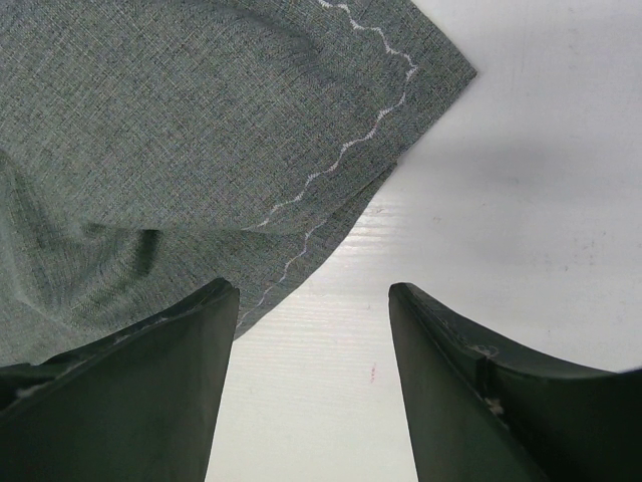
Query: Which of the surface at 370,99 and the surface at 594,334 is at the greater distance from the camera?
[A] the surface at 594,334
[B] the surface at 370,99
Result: A
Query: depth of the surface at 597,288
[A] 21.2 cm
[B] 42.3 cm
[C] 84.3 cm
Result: A
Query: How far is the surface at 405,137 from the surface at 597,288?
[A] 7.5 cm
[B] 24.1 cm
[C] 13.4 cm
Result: C
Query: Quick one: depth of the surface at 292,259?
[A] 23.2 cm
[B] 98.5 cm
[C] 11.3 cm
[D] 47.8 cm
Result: A
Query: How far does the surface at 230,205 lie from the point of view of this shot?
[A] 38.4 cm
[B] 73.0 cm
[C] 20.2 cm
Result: C
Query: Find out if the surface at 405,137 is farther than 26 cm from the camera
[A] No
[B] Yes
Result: A
